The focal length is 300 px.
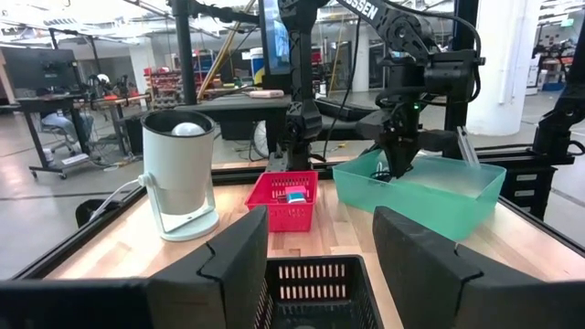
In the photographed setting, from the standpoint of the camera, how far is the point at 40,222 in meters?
2.42

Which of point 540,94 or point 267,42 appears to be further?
point 540,94

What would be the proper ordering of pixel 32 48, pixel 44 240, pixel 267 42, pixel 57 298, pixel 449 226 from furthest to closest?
pixel 32 48 > pixel 44 240 > pixel 267 42 > pixel 449 226 > pixel 57 298

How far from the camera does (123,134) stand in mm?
4016

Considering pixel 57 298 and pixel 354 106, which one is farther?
pixel 354 106

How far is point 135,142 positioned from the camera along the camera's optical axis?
12.582ft

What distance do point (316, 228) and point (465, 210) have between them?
219mm

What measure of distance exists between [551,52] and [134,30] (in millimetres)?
6051

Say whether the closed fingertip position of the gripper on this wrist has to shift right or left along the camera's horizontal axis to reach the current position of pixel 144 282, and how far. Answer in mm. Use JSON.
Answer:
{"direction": "left", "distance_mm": 28}

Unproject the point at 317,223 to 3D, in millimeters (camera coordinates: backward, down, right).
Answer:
(-504, 96, 38)

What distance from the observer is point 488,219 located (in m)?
0.48

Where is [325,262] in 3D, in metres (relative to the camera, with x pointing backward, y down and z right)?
(-0.322, 0.104, 0.033)

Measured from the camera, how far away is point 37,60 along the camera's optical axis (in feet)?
10.68

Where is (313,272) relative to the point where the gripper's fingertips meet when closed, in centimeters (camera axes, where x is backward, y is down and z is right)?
(-21.5, 9.7, 1.0)

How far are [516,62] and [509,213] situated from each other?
367.4 cm

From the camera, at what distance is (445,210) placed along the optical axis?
1.370ft

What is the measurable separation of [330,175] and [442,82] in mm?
318

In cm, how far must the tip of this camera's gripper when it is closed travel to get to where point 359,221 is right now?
40.8

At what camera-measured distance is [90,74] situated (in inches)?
165.75

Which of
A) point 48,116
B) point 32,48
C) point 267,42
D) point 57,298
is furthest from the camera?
point 48,116

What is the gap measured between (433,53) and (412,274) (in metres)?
0.47

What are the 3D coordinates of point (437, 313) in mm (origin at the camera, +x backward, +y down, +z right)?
(-67, 33, 32)

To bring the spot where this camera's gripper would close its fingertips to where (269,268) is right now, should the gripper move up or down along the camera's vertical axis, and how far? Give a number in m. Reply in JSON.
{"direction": "down", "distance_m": 0.091}

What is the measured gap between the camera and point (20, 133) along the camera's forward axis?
396.0 cm

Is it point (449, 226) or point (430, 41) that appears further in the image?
point (430, 41)

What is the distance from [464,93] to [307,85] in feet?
1.01

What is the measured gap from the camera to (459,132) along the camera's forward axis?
2.133ft
